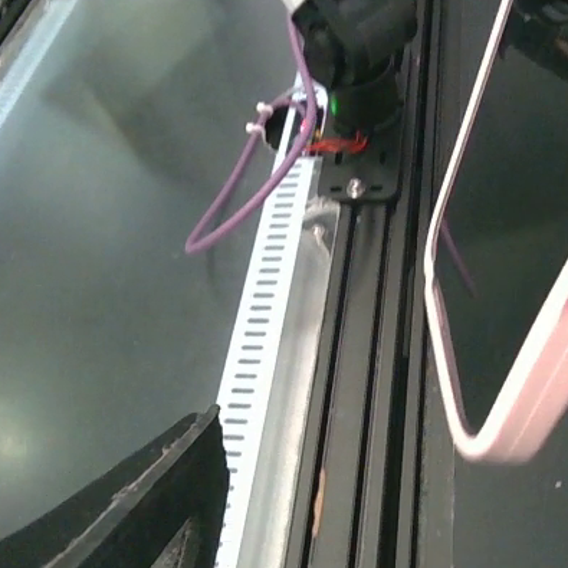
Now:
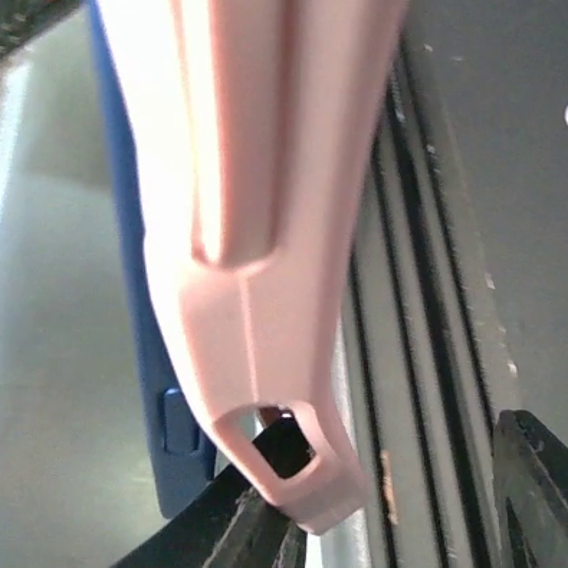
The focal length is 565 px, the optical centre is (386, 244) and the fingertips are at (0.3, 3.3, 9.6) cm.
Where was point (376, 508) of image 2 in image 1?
[302, 515]
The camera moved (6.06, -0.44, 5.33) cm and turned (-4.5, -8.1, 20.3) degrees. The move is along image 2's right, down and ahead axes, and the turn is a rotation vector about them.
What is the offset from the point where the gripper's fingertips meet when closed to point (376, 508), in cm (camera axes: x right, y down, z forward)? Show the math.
Match in image 1: (302, 515)
Lens distortion: small
Corrected for the turn = (302, 515) rotated by (4.5, 8.1, -20.3) degrees = (470, 461)
Parallax in x = 470 - 376 = 94 px
Pixels from centre = 470 - 386 = 84 px
Depth = (focal length · move right - pixels from centre · move ahead) / parallax = (565 · 6.06 - 84 · 5.33) / 94 = (3423.9 - 447.72) / 94 = 2976.18 / 94 = 31.7 cm
Right of the camera = (x - centre x) · depth / focal length = (376 - 386) · 31.7 / 565 = -0.6 cm
Down from the camera = (y - centre y) · depth / focal length = (508 - 244) · 31.7 / 565 = 14.8 cm
Offset = (right, down, depth) - fingertips = (-0.6, 14.8, 31.7) - (0.3, 3.3, 9.6) = (-0.9, 11.5, 22.1) cm
Between the fingers? no
